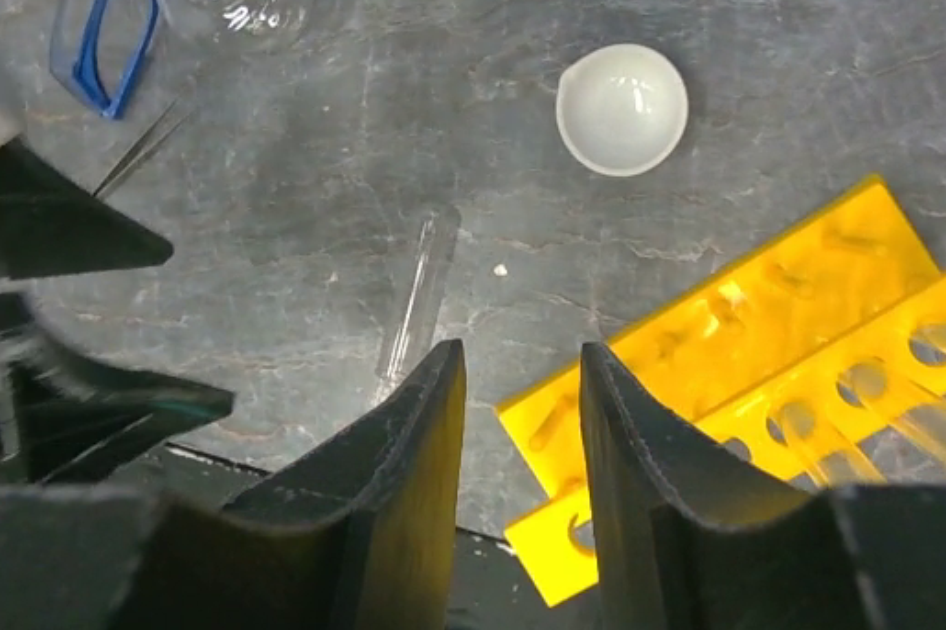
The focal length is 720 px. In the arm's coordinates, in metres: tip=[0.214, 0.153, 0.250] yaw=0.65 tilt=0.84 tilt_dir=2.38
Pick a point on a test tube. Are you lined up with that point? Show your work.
Test tube: at (410, 338)
Spot straight below the gripper: (608, 278)
Error right in the picture ≈ -0.112 m
Error up in the picture ≈ -0.034 m
Picture right, in the arm's axes = (cos(yaw), sin(yaw)) = (cos(0.65), sin(0.65)) = (0.796, 0.605)
Picture up, in the arm's axes = (-sin(yaw), cos(yaw)) = (-0.605, 0.796)
Move = error right * picture right + error up * picture up = -0.112 * (0.796, 0.605) + (-0.034) * (-0.605, 0.796) = (-0.069, -0.095) m
Target = tip + move = (0.214, 0.153) + (-0.069, -0.095) = (0.145, 0.058) m
Distance to move = sqrt((-0.069)^2 + (-0.095)^2) = 0.117 m
Lined up (within 0.02 m)? 0.117 >= 0.02, so no
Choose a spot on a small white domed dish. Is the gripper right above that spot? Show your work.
Small white domed dish: at (621, 103)
Spot straight below the gripper: (608, 278)
Error right in the picture ≈ 0.009 m
Error up in the picture ≈ 0.091 m
Picture right, in the arm's axes = (cos(yaw), sin(yaw)) = (cos(0.65), sin(0.65)) = (0.796, 0.605)
Picture up, in the arm's axes = (-sin(yaw), cos(yaw)) = (-0.605, 0.796)
Move = error right * picture right + error up * picture up = 0.009 * (0.796, 0.605) + 0.091 * (-0.605, 0.796) = (-0.048, 0.078) m
Target = tip + move = (0.214, 0.153) + (-0.048, 0.078) = (0.166, 0.231) m
Distance to move = sqrt((-0.048)^2 + 0.078^2) = 0.092 m
Lined up (within 0.02 m)? 0.092 >= 0.02, so no
